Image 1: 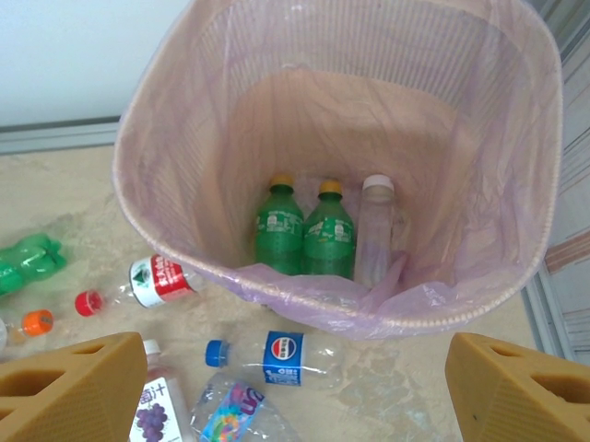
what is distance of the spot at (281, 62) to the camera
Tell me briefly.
Close to 334 millimeters.
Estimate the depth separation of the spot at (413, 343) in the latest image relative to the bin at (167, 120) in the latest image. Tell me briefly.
Close to 191 millimeters.
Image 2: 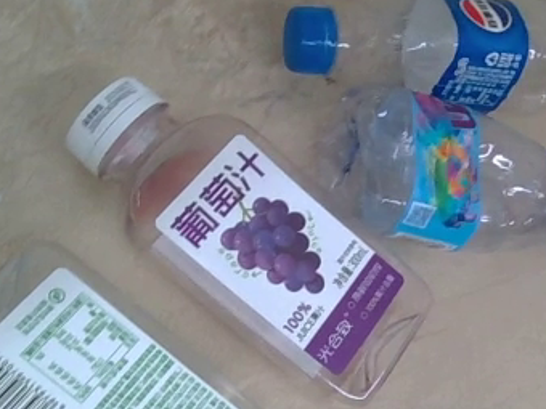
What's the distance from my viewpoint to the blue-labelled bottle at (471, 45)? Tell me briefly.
Approximately 288 millimeters.
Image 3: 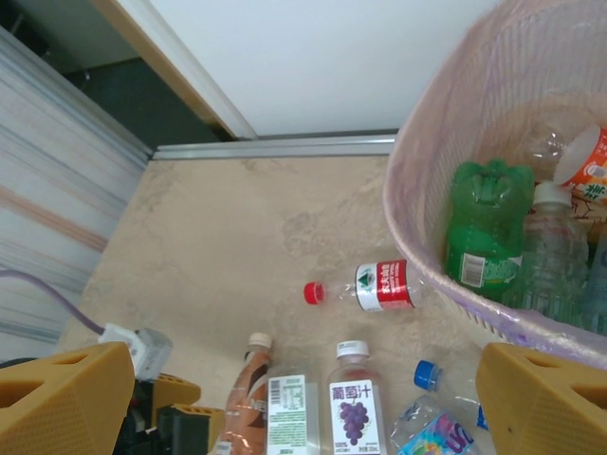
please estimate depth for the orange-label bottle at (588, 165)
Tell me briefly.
Depth: 304 millimeters.
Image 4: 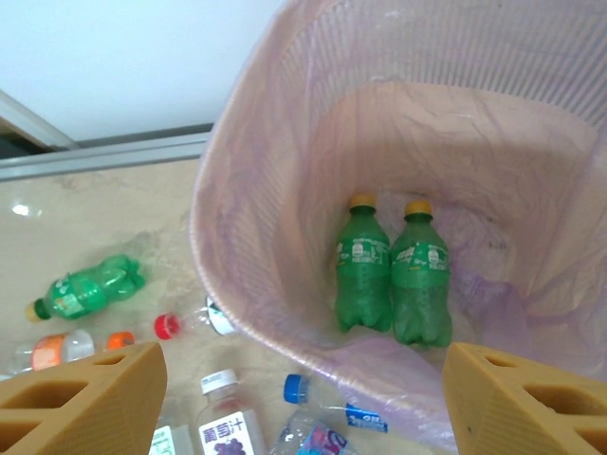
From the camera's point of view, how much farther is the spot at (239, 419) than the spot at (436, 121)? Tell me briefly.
Estimated 67 millimeters.
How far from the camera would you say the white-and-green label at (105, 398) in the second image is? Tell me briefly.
Maybe 217 millimeters.
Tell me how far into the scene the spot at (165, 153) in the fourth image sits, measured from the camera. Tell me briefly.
Close to 598 millimeters.
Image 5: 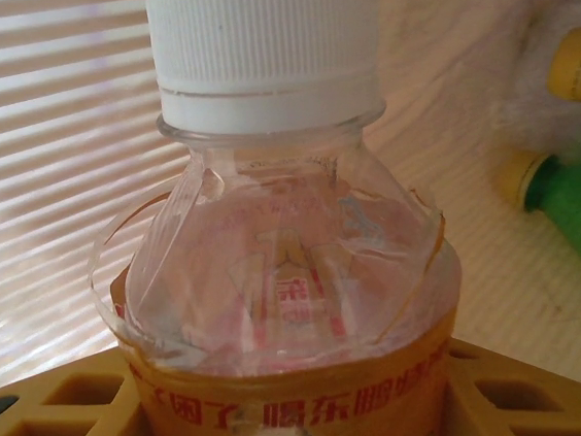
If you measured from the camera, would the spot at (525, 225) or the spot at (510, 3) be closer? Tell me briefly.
Looks like the spot at (510, 3).
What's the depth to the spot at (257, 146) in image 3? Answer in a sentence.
The spot at (257, 146) in image 3 sits about 775 millimeters away.
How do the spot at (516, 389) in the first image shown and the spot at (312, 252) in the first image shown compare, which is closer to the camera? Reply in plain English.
The spot at (516, 389) in the first image shown, by the look of it.
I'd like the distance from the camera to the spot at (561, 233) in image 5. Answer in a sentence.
It's about 216 millimeters away.
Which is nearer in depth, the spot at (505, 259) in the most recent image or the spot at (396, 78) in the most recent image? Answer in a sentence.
The spot at (396, 78) in the most recent image is in front.
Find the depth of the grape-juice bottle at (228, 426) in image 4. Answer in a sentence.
The grape-juice bottle at (228, 426) in image 4 sits about 400 millimeters away.
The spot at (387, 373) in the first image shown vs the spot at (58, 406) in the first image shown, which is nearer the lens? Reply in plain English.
Going with the spot at (58, 406) in the first image shown.
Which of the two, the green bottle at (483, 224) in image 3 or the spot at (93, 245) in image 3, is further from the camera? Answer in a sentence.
It's the spot at (93, 245) in image 3.
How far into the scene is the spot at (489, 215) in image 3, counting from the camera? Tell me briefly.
294 millimeters or so.
